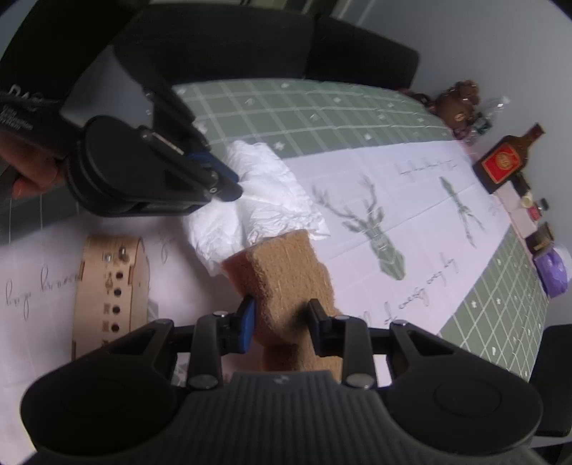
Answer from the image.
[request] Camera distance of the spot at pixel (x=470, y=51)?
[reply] The depth is 530 mm.
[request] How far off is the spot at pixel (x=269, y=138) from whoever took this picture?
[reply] The spot at pixel (x=269, y=138) sits about 348 mm away.
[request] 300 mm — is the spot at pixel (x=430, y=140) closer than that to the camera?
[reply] No
